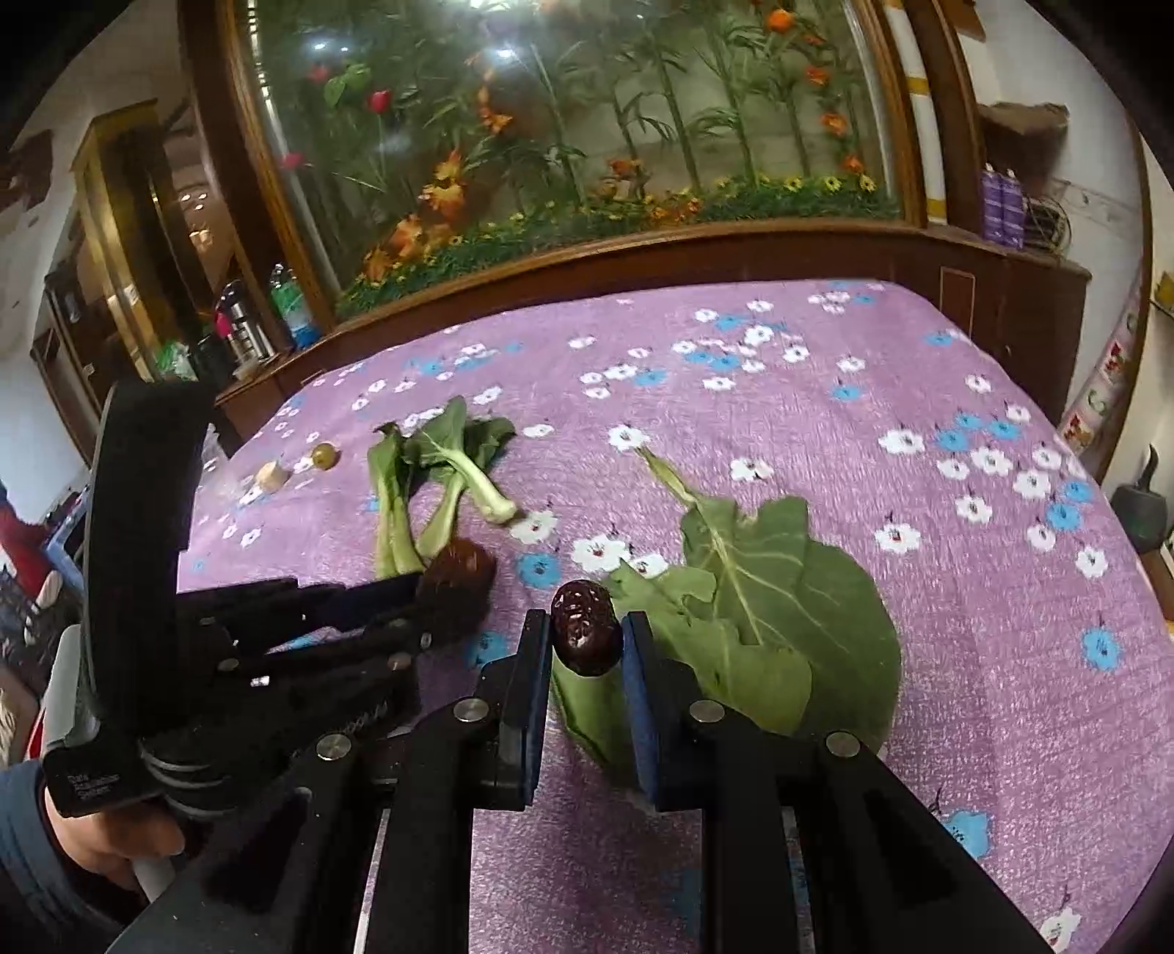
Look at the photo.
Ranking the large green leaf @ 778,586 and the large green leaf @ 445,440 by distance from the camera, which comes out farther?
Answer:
The large green leaf @ 445,440
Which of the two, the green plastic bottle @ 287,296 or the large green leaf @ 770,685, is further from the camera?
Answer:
The green plastic bottle
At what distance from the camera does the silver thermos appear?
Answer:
Around 138.3 cm
